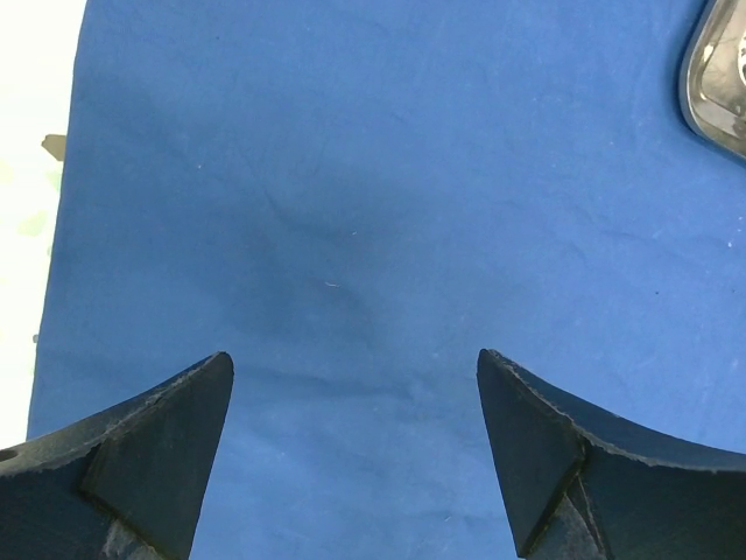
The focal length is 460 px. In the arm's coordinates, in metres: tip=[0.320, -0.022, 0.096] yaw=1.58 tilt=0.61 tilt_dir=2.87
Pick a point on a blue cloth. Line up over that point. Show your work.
Blue cloth: at (347, 195)
Going straight down, the gripper lands at: (331, 292)
Offset right in the picture ≈ 0.009 m
Offset up in the picture ≈ 0.047 m
Picture right, in the arm's axes = (cos(yaw), sin(yaw)) = (cos(1.58), sin(1.58)) = (-0.009, 1.000)
Picture up, in the arm's axes = (-sin(yaw), cos(yaw)) = (-1.000, -0.009)
Move = offset right · picture right + offset up · picture up = 0.009 · (-0.009, 1.000) + 0.047 · (-1.000, -0.009) = (-0.047, 0.009) m
Goal = tip + move = (0.320, -0.022) + (-0.047, 0.009) = (0.273, -0.013) m
Length of the move = √((-0.047)² + 0.009²) = 0.048 m
Already lined up (within 0.02 m)? 0.048 ≥ 0.02, so no
